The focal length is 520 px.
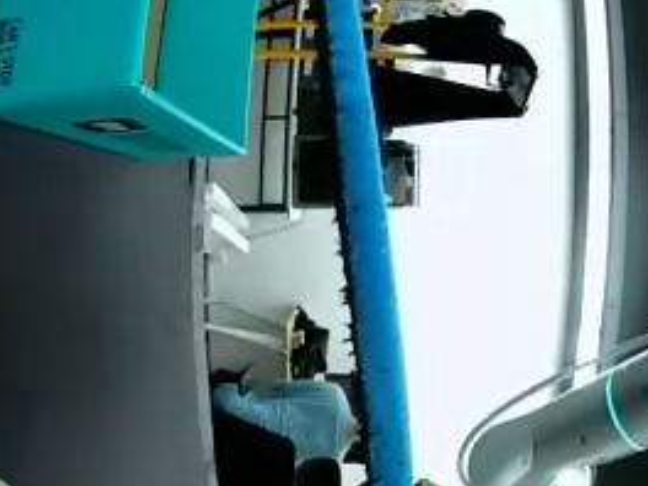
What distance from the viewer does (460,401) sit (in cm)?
313.6

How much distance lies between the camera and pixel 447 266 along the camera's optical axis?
3101 mm

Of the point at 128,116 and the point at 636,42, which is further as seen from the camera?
the point at 636,42

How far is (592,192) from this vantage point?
281.6 cm

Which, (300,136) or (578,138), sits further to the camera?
(578,138)

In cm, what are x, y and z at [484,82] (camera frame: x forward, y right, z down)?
(244.9, 78.7, -82.7)

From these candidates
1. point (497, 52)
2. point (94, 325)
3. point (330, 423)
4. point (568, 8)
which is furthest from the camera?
point (568, 8)

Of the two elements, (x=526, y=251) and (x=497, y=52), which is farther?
(x=526, y=251)

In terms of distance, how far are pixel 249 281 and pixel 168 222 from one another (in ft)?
7.83

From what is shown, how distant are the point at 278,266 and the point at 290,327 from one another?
1.917ft

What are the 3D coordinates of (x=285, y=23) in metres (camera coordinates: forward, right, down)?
(2.584, -0.231, -1.163)

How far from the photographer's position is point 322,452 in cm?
187.8

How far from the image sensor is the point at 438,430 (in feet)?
10.30

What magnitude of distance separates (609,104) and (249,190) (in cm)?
221.9

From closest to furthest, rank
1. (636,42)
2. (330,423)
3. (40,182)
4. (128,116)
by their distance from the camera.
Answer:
(128,116) → (40,182) → (330,423) → (636,42)

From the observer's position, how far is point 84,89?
0.998 feet

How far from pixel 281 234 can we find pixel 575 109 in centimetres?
209.7

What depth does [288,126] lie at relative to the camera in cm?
262.1

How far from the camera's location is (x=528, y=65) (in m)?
2.13

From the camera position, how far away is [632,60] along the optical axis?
2.67 metres

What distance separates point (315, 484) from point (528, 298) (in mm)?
2072

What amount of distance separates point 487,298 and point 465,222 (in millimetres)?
501

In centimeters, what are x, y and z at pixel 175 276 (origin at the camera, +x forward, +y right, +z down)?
(80.6, -23.8, 4.9)
